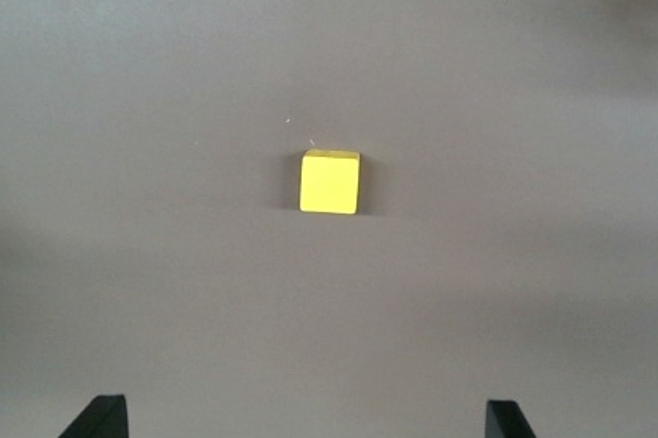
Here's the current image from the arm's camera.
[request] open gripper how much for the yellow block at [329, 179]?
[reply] Probably around 1.9 in.
